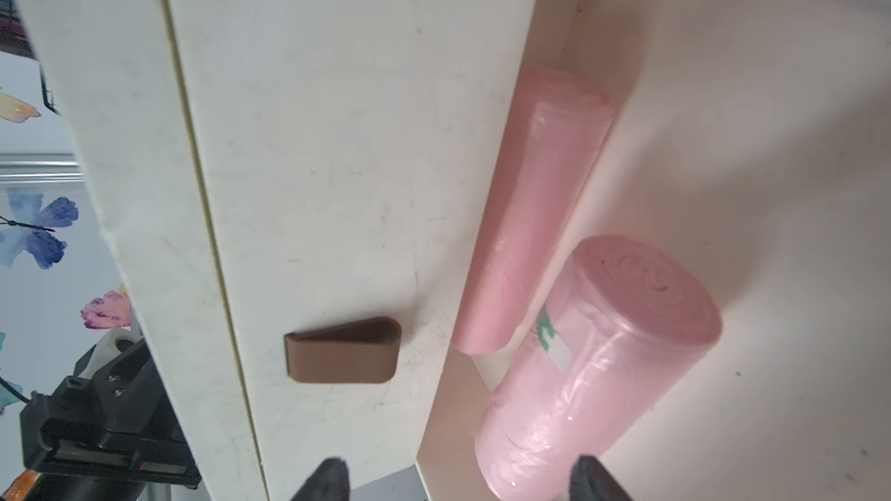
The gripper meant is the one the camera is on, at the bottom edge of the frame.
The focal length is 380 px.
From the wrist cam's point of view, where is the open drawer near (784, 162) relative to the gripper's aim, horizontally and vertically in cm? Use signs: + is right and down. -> [9.4, -6.4]
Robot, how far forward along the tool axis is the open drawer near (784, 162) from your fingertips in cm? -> 4.6
